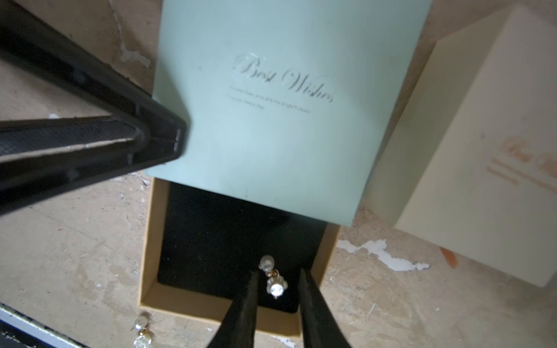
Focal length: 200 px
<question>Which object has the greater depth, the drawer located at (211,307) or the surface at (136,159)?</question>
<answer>drawer located at (211,307)</answer>
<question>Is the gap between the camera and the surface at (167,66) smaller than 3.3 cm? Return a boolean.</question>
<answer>false</answer>
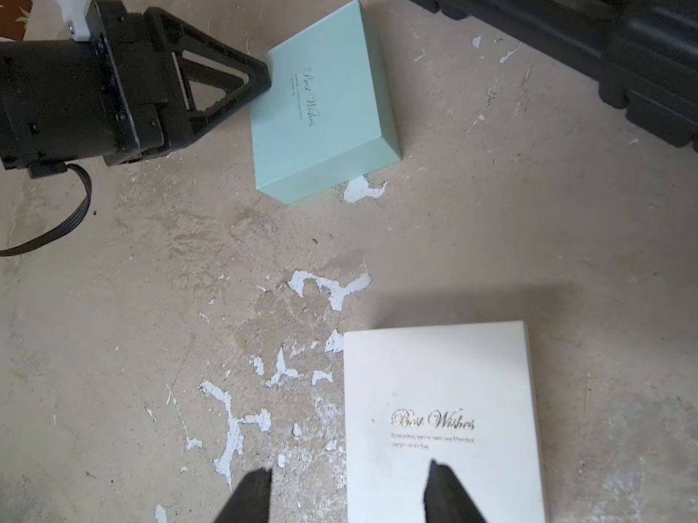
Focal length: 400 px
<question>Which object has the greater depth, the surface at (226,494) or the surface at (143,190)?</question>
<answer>surface at (143,190)</answer>
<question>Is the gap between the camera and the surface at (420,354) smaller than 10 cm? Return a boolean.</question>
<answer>false</answer>
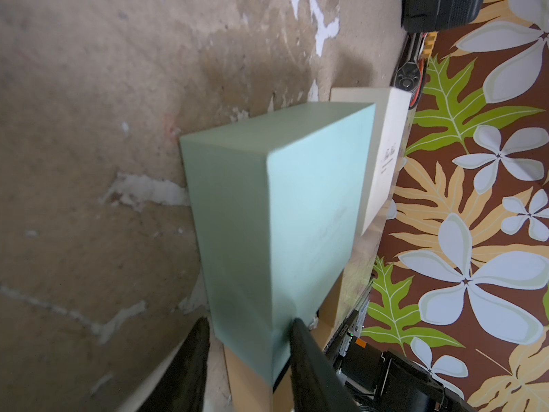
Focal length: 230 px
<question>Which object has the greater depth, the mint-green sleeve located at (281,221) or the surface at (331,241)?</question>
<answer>surface at (331,241)</answer>
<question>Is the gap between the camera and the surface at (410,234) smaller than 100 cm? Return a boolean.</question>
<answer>true</answer>
